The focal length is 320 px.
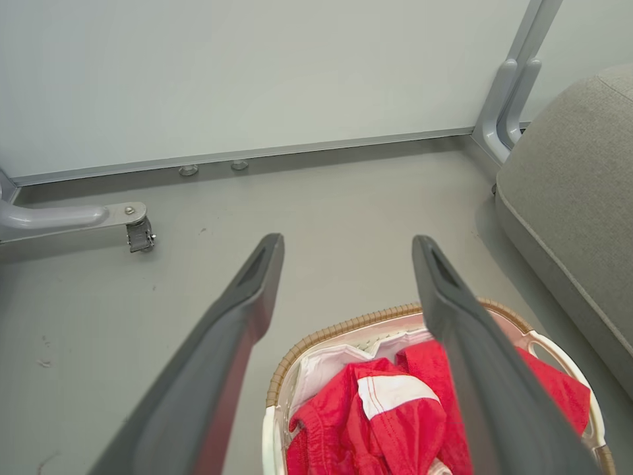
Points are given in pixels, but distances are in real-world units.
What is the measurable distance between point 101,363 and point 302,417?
341 mm

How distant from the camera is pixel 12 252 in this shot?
609 millimetres

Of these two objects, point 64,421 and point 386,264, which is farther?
point 386,264

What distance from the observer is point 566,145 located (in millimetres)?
424

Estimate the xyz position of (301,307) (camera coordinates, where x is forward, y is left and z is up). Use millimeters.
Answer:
(546, 26, -119)

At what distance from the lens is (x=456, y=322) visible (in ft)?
0.266

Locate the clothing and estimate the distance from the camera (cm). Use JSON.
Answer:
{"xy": [391, 416], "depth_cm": 30.9}

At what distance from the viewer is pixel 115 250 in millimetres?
619

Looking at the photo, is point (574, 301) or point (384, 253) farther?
point (384, 253)

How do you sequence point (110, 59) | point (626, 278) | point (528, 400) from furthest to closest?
point (110, 59)
point (626, 278)
point (528, 400)

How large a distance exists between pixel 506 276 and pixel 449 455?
400 mm

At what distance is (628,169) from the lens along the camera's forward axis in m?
0.352

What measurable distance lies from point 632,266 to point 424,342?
10.67 inches

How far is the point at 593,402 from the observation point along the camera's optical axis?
27.7 centimetres

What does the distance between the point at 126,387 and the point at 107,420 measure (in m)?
0.045

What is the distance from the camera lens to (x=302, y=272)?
23.28 inches

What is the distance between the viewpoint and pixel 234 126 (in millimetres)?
638

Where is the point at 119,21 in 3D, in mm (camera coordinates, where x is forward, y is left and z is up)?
(478, 282, 310)
